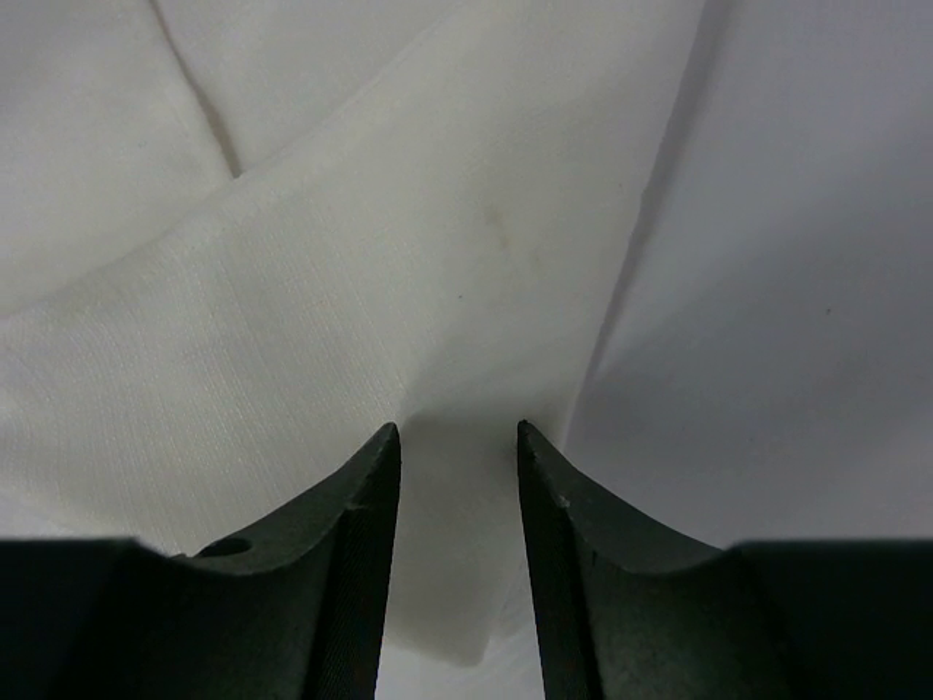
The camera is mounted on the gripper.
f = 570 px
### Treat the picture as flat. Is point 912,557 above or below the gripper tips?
Below.

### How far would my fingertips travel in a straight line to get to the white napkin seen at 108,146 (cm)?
13.0 centimeters.

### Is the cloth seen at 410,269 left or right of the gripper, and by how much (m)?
0.012 meters to the left.

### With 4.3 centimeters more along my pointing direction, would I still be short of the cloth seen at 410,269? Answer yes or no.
No.

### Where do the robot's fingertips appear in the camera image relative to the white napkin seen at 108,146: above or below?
Below.

